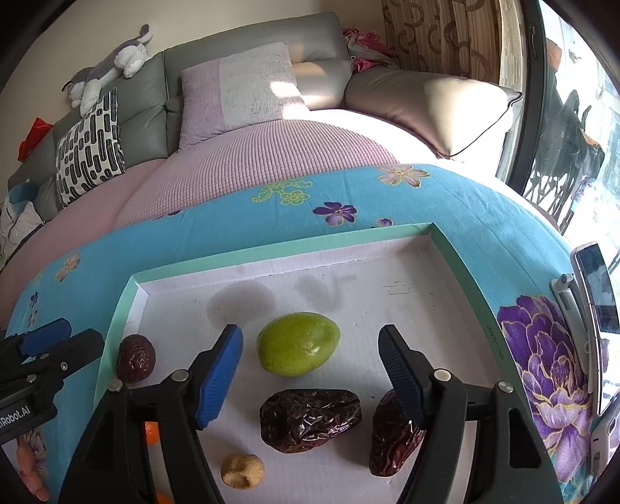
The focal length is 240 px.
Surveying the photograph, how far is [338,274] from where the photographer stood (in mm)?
199

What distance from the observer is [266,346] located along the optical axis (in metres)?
0.13

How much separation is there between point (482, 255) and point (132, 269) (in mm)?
404

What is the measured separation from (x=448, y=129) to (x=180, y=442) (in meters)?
0.56

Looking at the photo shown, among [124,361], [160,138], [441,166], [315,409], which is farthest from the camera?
[160,138]

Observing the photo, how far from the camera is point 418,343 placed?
0.15m

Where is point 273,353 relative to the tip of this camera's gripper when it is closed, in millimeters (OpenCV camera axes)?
(-21, 12, -4)

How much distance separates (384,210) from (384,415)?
21.4 cm

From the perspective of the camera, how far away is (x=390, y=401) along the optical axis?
10.5 centimetres

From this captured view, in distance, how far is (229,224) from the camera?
0.889 feet

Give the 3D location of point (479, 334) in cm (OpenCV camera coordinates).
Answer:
(12.3, 4.9, 13.4)

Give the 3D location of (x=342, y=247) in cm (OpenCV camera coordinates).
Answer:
(2.8, -1.6, 19.6)

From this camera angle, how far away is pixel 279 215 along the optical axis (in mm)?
270

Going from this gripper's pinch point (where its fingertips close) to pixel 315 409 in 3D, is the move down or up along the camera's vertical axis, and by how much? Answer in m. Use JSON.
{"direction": "down", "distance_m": 0.037}

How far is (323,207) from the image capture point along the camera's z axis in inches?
10.71

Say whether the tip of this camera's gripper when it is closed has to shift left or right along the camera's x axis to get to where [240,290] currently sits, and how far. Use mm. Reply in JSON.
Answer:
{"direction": "left", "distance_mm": 60}

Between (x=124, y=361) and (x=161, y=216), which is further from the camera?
(x=161, y=216)

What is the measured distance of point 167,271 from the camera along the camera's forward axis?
0.630ft

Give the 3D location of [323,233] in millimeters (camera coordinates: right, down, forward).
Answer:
(15, -34, 240)

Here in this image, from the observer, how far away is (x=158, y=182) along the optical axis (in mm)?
433

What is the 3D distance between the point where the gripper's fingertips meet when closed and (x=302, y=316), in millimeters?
14

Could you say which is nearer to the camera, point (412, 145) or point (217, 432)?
point (217, 432)

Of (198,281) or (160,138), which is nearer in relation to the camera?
(198,281)

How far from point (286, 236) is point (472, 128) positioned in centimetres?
45.3

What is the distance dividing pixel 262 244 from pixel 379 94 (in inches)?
25.23

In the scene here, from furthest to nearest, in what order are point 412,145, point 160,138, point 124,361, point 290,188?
1. point 160,138
2. point 412,145
3. point 290,188
4. point 124,361

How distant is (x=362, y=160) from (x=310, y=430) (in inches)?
15.68
